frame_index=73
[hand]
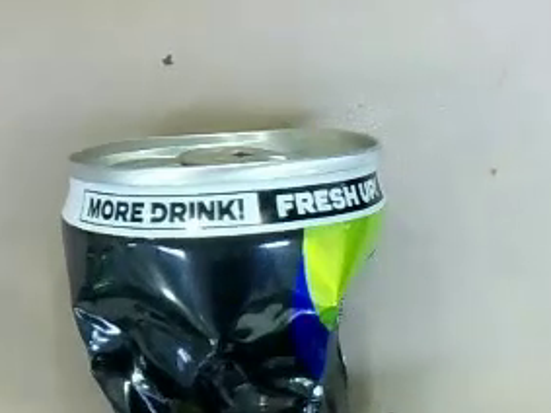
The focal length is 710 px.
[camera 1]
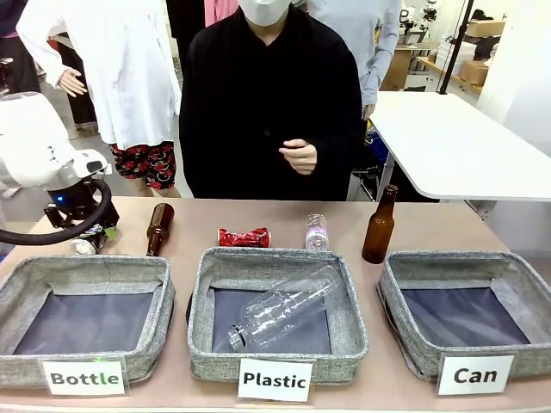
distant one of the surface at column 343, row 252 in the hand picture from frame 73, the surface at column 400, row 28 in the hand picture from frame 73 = surface at column 400, row 28 in the hand picture from frame 73
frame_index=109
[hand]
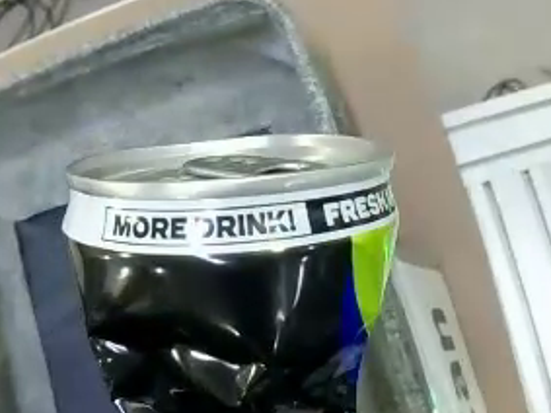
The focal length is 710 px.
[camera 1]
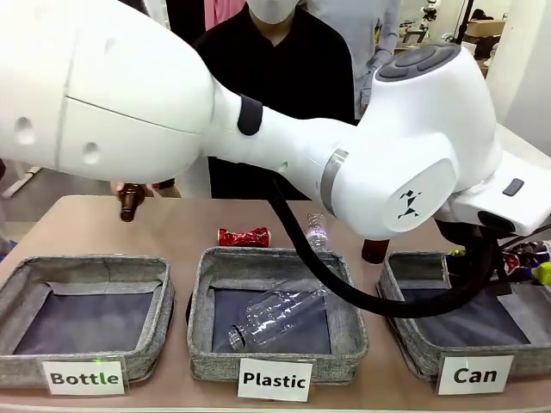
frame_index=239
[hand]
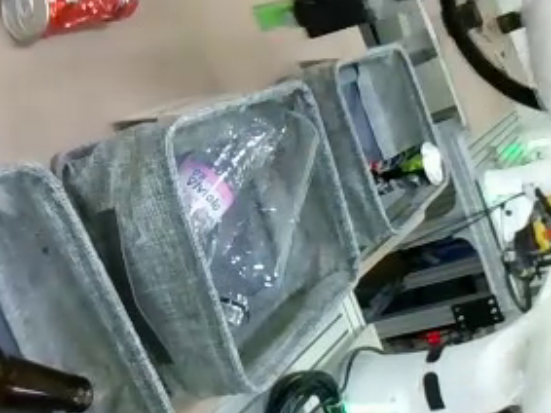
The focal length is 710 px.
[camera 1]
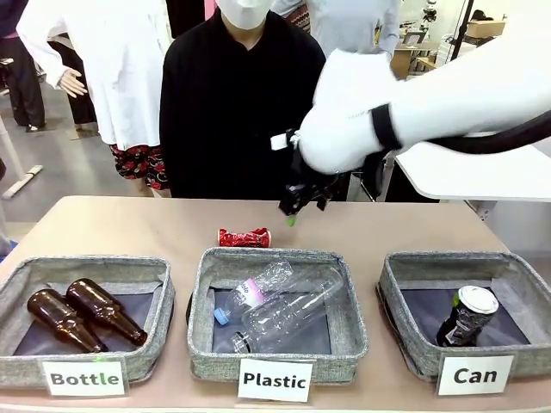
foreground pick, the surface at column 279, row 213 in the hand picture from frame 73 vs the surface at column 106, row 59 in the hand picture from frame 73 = surface at column 279, row 213 in the hand picture from frame 73
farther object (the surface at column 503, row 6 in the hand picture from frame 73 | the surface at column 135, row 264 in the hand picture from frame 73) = surface at column 503, row 6 in the hand picture from frame 73
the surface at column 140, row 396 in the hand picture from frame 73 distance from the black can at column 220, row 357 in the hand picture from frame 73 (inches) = 0.6
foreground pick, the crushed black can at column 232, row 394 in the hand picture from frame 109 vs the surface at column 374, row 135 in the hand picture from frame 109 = crushed black can at column 232, row 394 in the hand picture from frame 109
